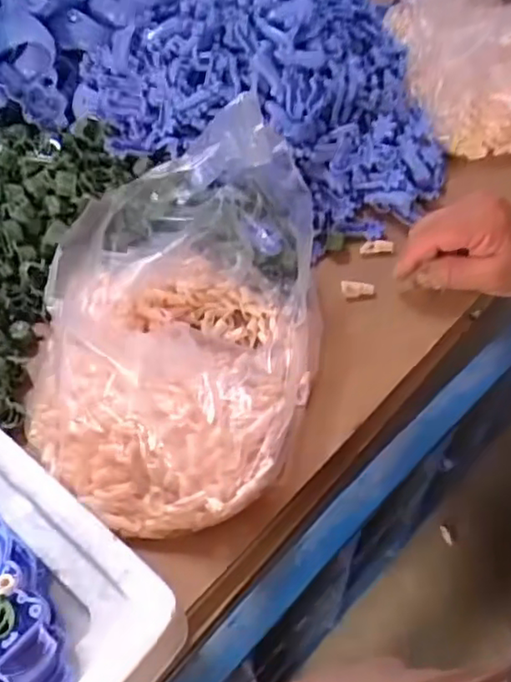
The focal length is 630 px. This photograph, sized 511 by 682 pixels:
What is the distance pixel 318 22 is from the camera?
52.3 centimetres

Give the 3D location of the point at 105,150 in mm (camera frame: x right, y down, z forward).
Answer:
(-114, -144, 493)

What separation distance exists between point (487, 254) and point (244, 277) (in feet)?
0.545

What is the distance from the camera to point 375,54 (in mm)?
538

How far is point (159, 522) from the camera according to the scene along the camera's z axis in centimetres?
34.7

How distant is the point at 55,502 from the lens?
31.9cm

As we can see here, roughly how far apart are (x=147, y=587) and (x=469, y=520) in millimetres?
600

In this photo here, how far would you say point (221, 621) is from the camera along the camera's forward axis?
34.8 centimetres

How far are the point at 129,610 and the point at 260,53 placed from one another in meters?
0.409

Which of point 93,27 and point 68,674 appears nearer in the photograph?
point 68,674

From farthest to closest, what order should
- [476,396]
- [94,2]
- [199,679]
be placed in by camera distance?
[94,2] → [476,396] → [199,679]

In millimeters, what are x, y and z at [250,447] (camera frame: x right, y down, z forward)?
(-3, 64, 373)

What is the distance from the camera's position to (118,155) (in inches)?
19.40

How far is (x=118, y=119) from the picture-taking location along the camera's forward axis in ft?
1.669

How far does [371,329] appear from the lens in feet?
1.482

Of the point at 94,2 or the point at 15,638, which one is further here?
the point at 94,2

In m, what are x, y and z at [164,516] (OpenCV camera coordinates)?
(-0.051, 0.098, 0.347)

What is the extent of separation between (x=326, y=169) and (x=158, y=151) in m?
0.131

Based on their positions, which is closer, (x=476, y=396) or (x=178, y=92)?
(x=476, y=396)

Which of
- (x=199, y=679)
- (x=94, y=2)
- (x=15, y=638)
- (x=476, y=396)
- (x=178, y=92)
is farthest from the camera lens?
(x=94, y=2)

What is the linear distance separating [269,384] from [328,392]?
40 mm

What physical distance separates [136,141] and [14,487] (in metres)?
0.293

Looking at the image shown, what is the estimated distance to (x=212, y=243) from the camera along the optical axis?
436 mm
